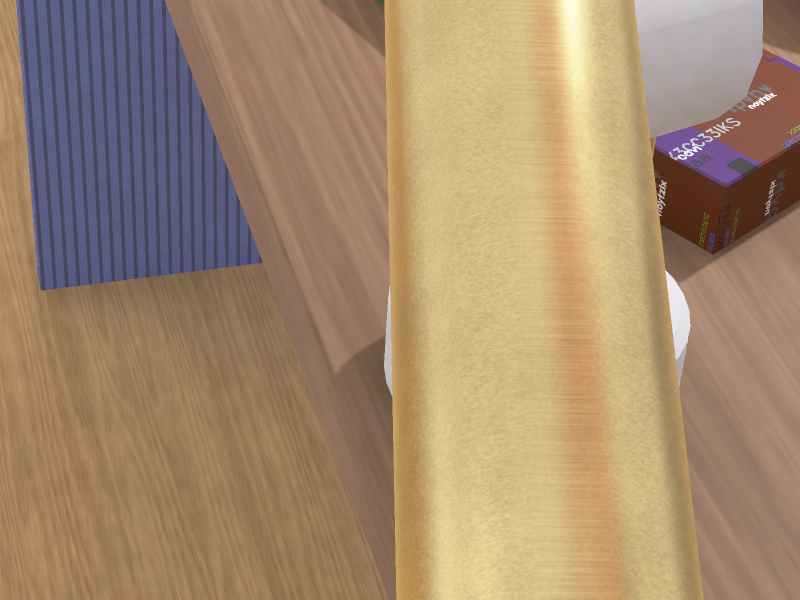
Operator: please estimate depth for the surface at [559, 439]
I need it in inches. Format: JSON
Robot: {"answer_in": 13}
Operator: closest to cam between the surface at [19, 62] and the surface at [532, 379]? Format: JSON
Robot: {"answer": "surface at [532, 379]"}
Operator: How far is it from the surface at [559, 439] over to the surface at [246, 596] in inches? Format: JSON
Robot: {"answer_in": 45}
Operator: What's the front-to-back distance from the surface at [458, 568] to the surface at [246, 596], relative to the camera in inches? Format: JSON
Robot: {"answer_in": 44}
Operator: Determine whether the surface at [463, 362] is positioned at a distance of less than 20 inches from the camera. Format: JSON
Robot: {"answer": true}
